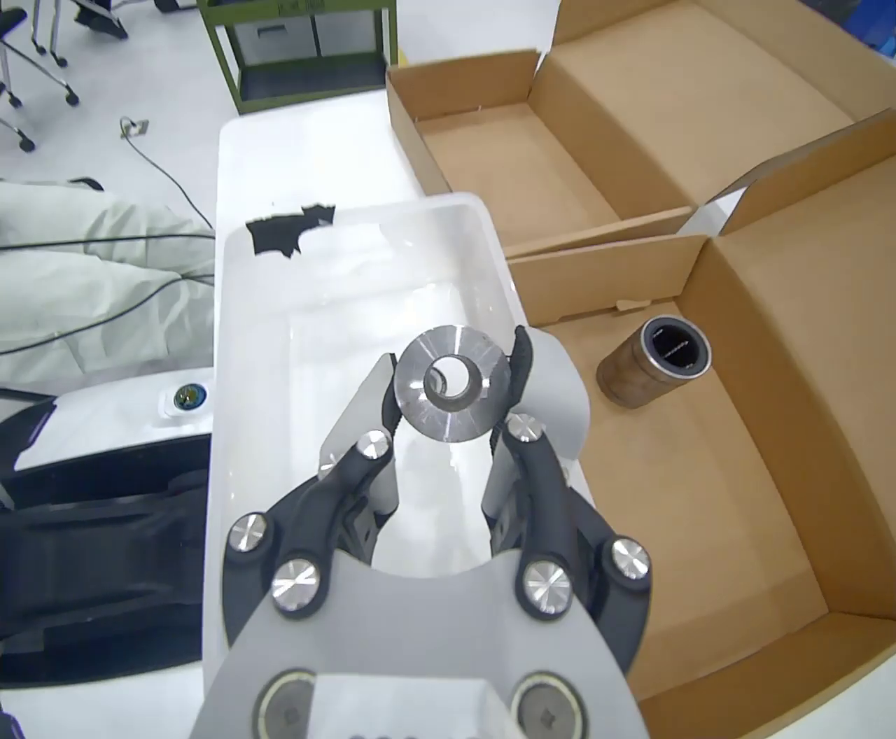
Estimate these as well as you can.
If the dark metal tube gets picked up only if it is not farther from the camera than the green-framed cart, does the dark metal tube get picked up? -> Yes.
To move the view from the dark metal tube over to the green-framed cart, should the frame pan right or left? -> Left.
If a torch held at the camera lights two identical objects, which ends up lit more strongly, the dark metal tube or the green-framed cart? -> The dark metal tube.
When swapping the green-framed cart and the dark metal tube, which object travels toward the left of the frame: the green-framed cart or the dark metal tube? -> The dark metal tube.
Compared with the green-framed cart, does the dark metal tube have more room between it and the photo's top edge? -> Yes.
